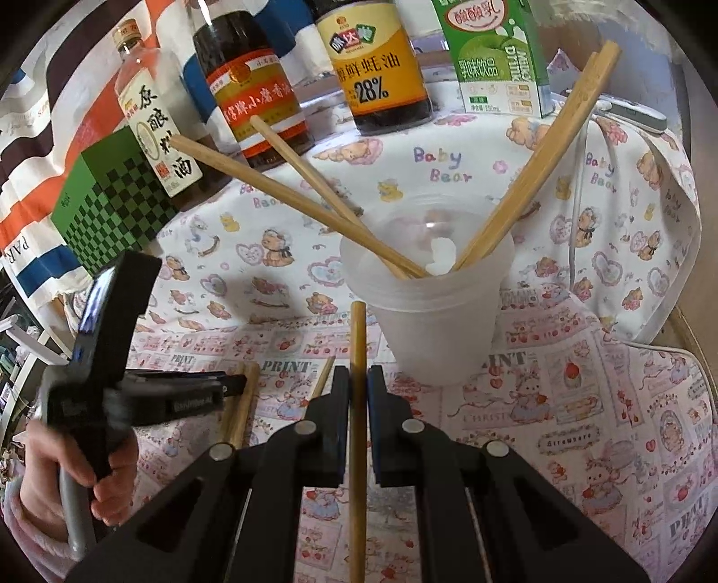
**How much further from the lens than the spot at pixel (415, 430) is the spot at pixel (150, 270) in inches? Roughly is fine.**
About 2 in

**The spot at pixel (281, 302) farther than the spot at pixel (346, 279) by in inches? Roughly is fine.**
About 5 in

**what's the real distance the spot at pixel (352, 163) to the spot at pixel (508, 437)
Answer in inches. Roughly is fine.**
About 8 in

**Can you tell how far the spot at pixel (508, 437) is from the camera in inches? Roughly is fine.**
About 5 in

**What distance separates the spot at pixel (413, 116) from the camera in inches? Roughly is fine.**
About 6 in

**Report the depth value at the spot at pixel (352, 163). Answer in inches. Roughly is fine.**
About 6 in

